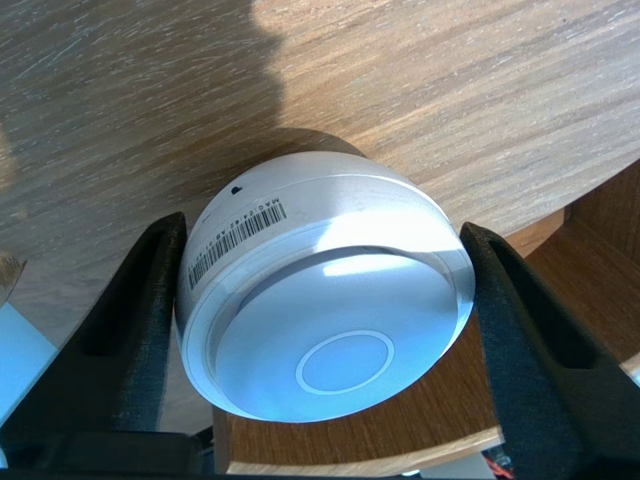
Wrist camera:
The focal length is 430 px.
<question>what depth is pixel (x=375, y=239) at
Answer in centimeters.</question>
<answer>About 9.2 cm.</answer>
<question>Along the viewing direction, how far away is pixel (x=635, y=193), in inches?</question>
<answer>About 10.5 in.</answer>
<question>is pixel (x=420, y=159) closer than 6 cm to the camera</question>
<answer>No.</answer>
